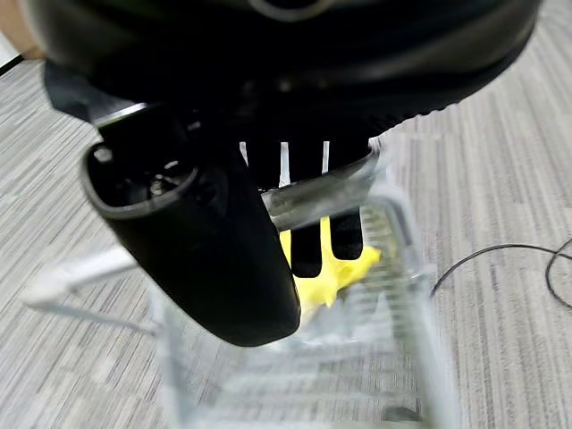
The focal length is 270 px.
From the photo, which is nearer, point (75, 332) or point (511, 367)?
point (511, 367)

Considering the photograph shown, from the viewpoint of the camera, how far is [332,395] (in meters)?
0.535

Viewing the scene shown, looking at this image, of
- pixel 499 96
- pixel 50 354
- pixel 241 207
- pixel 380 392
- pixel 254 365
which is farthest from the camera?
pixel 499 96

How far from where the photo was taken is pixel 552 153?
81.2 centimetres

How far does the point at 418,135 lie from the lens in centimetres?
96.6

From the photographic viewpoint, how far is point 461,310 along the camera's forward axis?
61.6 cm

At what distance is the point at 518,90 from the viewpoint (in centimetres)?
100.1

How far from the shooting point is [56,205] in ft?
3.818

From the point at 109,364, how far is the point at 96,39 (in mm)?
883

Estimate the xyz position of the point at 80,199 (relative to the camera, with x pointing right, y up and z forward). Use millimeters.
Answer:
(-879, 102, 1154)

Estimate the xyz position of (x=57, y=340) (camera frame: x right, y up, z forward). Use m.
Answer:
(-0.659, -0.339, 0.772)

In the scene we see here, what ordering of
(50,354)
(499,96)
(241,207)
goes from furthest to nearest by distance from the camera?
(499,96) > (50,354) > (241,207)

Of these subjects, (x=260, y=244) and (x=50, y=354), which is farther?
(x=50, y=354)

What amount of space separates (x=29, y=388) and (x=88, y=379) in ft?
0.597

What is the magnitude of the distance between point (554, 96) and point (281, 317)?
138.5 centimetres

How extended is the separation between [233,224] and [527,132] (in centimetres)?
118.1

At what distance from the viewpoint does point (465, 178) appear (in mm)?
821

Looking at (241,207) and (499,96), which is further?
(499,96)

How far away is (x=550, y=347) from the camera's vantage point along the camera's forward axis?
54.2cm

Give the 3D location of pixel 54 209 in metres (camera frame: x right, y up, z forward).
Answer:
(-0.991, 0.060, 1.149)

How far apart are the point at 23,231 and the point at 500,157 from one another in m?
1.785

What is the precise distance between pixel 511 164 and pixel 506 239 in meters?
0.280

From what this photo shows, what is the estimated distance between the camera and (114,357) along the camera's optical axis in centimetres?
71.2
